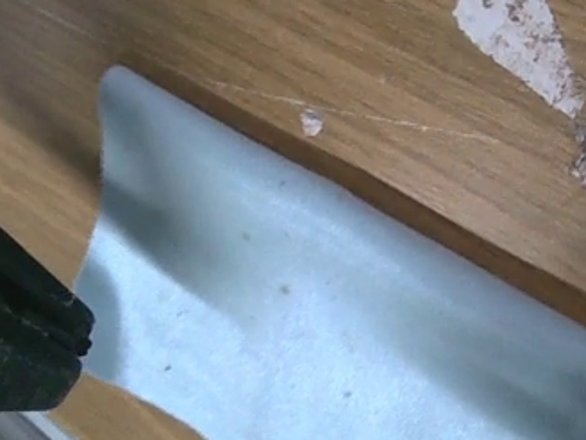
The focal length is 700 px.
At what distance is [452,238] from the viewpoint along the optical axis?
0.12m

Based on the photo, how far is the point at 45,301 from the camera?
0.12m

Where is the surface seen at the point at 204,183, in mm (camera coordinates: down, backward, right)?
(-7, -142, -17)

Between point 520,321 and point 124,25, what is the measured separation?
10.0 centimetres

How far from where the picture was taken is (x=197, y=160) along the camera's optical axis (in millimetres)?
142

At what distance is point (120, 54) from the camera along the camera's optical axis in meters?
0.15

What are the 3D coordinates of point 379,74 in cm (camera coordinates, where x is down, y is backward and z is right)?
(-2.4, -12.0, 1.5)

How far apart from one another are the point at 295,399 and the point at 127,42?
0.265 feet

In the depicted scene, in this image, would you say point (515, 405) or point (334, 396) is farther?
point (334, 396)

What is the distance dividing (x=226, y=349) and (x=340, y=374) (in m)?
0.03

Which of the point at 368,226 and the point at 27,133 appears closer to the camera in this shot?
the point at 368,226

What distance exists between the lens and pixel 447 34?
112 millimetres

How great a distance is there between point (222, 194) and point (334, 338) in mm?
36

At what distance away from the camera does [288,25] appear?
0.13m

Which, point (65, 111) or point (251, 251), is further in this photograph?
point (65, 111)

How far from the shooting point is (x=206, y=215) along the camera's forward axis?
0.472ft

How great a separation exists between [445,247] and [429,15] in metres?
0.04

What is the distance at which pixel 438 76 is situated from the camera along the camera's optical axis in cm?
11.3

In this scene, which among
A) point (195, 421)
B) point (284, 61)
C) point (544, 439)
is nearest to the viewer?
point (544, 439)

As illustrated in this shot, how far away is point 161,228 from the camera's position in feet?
0.50

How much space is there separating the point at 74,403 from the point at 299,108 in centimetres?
10.4

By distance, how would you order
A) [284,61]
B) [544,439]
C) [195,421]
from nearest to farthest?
[544,439] < [284,61] < [195,421]

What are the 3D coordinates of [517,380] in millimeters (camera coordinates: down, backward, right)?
(27, -111, 37)
